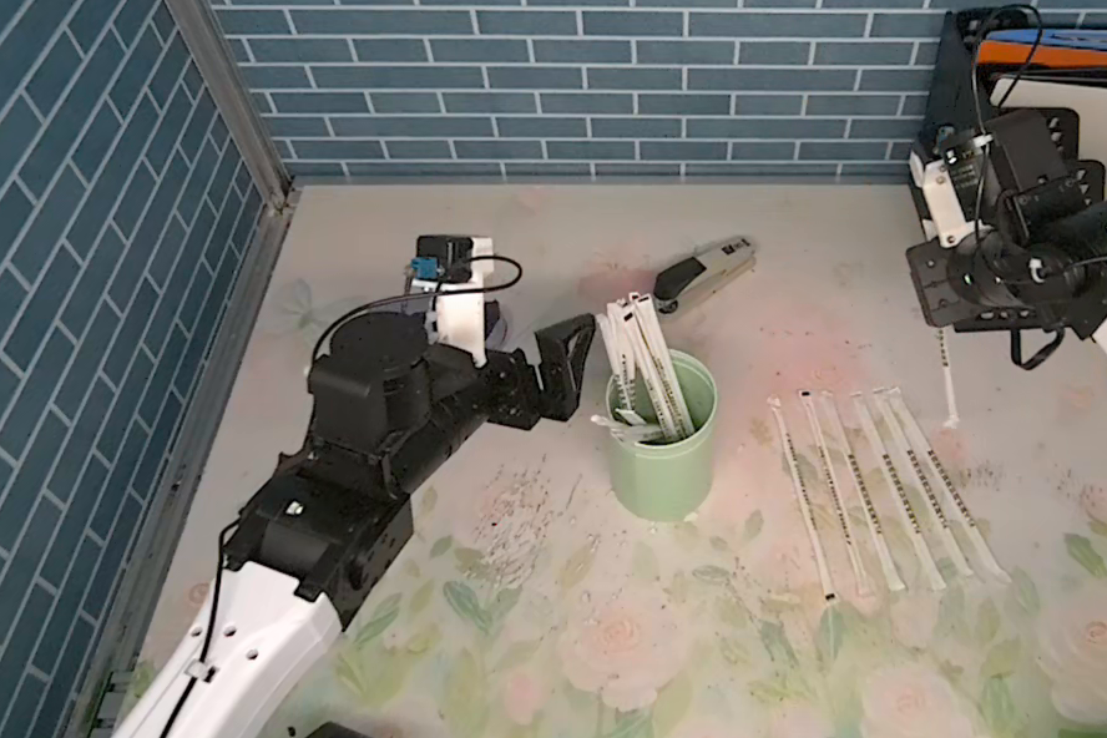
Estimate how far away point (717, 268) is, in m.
1.109
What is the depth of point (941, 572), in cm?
89.9
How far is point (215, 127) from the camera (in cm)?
113.7
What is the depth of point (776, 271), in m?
1.157
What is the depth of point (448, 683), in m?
0.833
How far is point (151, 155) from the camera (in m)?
0.987
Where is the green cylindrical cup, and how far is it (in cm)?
(668, 479), 87.4 cm
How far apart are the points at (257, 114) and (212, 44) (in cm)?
12.1
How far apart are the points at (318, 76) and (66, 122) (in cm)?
33.6
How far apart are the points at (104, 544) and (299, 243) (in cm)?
41.9
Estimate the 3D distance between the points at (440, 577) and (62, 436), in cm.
36.9
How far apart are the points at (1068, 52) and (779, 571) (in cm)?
62.7
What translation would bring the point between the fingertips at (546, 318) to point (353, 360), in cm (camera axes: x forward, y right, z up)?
-20.6, -8.3, -1.2
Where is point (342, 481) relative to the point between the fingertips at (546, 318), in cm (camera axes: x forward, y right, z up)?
-18.0, -10.0, -9.0
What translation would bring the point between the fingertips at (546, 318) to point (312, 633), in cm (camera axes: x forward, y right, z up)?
-24.6, -9.1, -15.6
